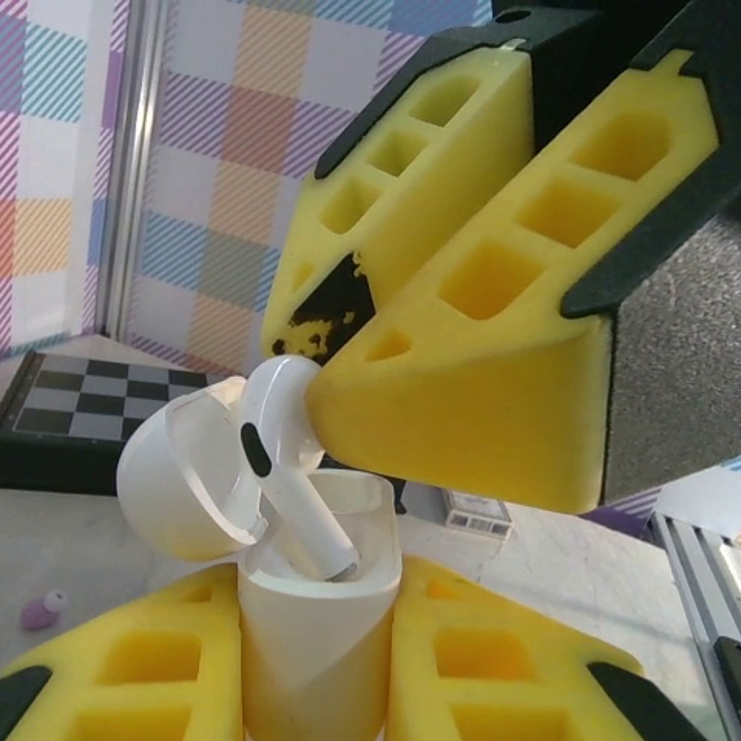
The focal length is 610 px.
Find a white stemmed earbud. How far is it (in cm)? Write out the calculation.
Location: (283, 451)
Endpoints: (270, 360), (314, 565)
Span in the image = sqrt((314 - 270)^2 + (565 - 360)^2) = 210 px
Actual span ≈ 2.9 cm
Depth = focal length * actual span / span in the image = 610 * 2.9 / 210 = 8.4 cm
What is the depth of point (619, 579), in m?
0.535
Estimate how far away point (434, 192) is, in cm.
9.4
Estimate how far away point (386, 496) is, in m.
0.087
